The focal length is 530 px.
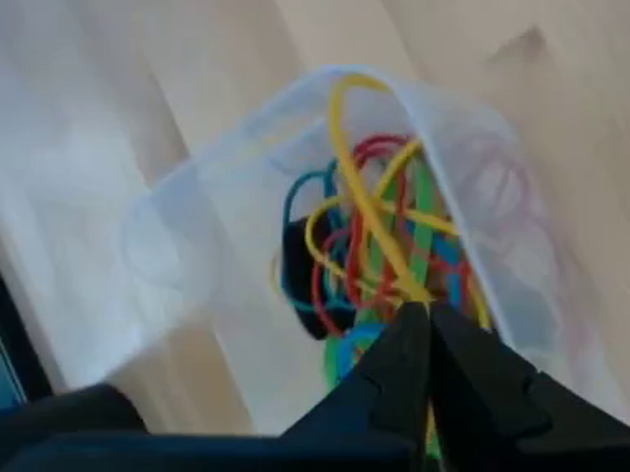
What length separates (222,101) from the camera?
0.910 ft

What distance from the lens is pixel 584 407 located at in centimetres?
6.1

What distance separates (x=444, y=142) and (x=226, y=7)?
134 millimetres

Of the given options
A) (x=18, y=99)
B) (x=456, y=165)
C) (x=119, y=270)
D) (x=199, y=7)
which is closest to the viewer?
(x=456, y=165)

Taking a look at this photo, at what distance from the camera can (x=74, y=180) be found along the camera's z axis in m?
0.39

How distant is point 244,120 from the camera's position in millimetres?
271

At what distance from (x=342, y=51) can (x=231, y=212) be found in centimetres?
11.0

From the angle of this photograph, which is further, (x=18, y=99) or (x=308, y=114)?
(x=18, y=99)

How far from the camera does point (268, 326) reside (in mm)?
293

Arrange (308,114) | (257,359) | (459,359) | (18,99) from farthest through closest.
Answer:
(18,99)
(257,359)
(308,114)
(459,359)

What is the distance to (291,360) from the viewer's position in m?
0.29

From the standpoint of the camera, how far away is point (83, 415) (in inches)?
15.01

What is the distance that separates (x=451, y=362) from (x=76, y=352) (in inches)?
16.88

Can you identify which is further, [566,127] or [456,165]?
[456,165]

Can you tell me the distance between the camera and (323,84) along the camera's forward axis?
235mm

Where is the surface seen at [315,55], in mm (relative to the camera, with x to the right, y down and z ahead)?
(1, -79, 235)

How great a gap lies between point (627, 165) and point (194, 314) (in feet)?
0.83

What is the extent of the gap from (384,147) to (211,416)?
8.74 inches

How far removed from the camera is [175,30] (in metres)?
0.29

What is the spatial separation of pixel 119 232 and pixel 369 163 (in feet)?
0.69

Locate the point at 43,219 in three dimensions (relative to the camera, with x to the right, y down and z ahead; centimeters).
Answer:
(-20.7, -1.3, 43.1)

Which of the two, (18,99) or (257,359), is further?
(18,99)

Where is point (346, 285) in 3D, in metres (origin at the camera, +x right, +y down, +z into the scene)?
(0.013, 0.019, 0.206)
